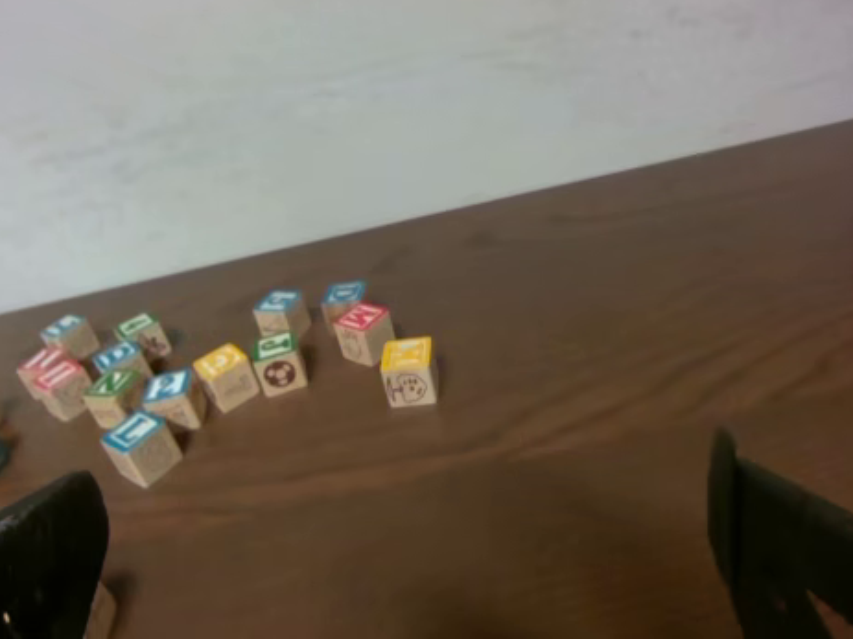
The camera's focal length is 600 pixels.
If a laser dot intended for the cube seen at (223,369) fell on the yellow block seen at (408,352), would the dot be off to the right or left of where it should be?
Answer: right
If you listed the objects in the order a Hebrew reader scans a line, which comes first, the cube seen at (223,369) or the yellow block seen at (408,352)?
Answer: the yellow block
